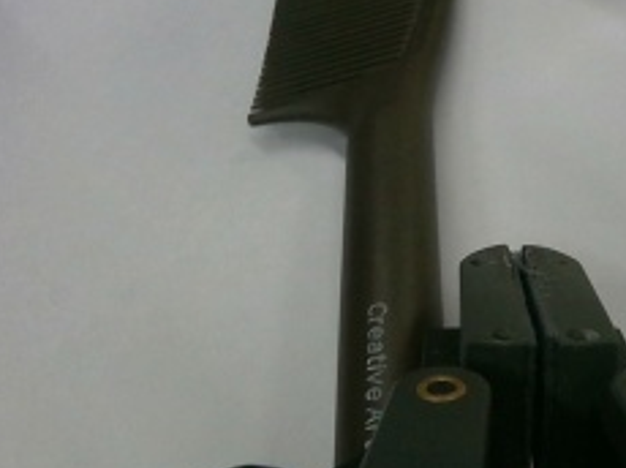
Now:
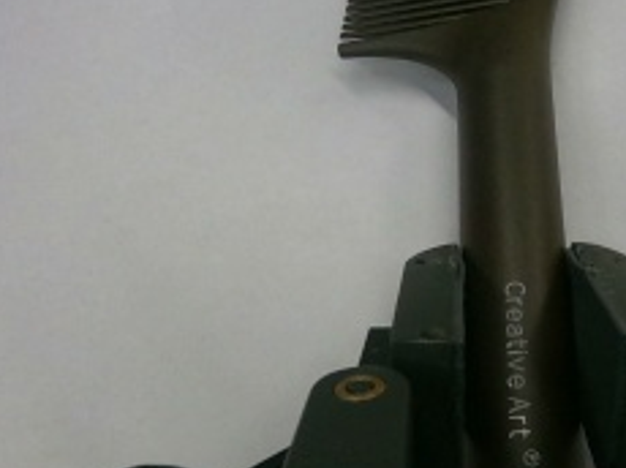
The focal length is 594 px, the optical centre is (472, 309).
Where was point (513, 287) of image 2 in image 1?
[375, 308]
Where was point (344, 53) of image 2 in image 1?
[253, 121]
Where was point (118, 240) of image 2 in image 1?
[53, 300]
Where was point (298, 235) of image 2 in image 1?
[213, 284]
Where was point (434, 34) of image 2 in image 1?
[329, 95]
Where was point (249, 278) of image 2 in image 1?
[167, 327]
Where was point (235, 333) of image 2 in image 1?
[153, 377]
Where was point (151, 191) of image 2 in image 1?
[84, 254]
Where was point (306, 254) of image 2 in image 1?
[219, 301]
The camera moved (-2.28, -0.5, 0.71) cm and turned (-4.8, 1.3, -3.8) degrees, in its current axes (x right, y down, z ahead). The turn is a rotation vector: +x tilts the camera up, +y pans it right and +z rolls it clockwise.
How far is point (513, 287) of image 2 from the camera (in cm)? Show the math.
Match in image 1: (375, 308)
Lens distortion: small
Corrected for the turn = (375, 308) rotated by (4.8, -1.3, 3.8) degrees = (363, 251)
Shift in x = 363 - 513 = -150 px
Pixels from centre = 363 - 472 = -109 px
Depth = (focal length × move right - pixels from centre × move ahead) / shift = (594 × (-2.28) - (-109) × 0.71) / (-150) = (-1354.32 - (-77.39)) / (-150) = -1276.93 / (-150) = 8.5 cm
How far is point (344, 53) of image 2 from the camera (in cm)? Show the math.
Match in image 1: (253, 121)
Lens distortion: small
Corrected for the turn = (253, 121) rotated by (4.8, -1.3, 3.8) degrees = (245, 47)
Shift in x = 245 - 344 = -99 px
Pixels from centre = 245 - 472 = -227 px
Depth = (focal length × move right - pixels from centre × move ahead) / shift = (594 × (-2.28) - (-227) × 0.71) / (-99) = (-1354.32 - (-161.17)) / (-99) = -1193.15 / (-99) = 12.1 cm
